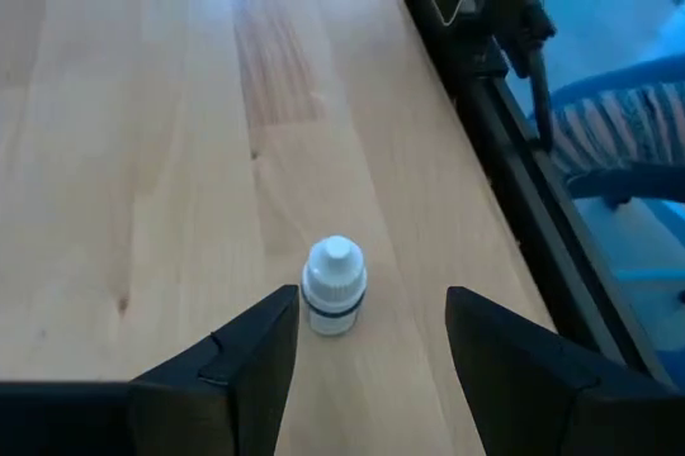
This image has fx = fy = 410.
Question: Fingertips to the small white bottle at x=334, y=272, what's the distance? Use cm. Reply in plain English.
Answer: About 1.3 centimetres from the small white bottle at x=334, y=272.

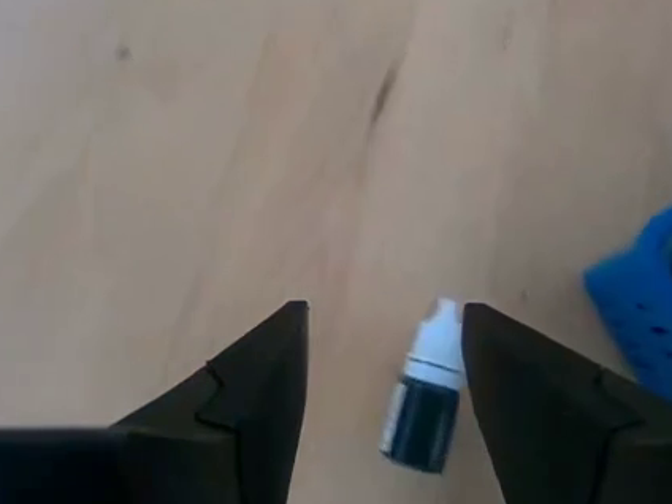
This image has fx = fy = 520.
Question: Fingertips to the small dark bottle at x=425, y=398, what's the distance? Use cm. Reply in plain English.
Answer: About 5.3 centimetres from the small dark bottle at x=425, y=398.

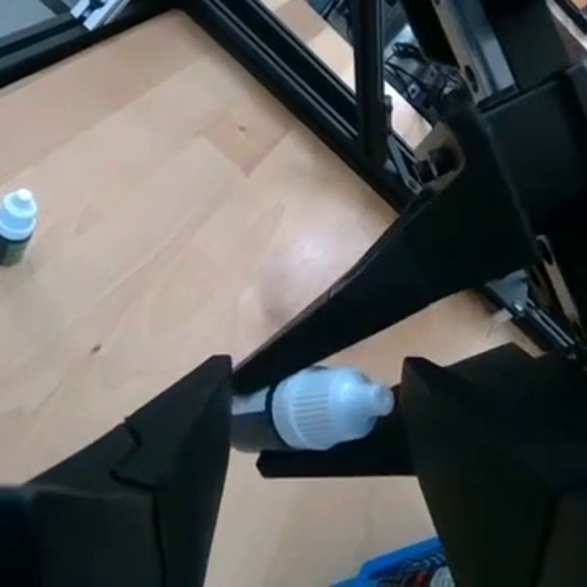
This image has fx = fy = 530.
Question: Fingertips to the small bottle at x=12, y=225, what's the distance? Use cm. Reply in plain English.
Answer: About 19.4 centimetres from the small bottle at x=12, y=225.

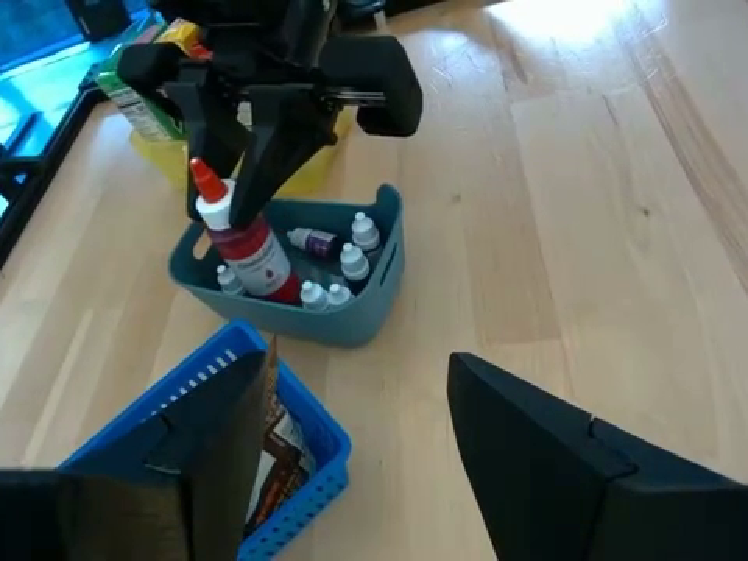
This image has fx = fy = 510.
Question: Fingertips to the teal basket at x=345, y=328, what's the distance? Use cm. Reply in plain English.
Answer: About 20.0 centimetres from the teal basket at x=345, y=328.

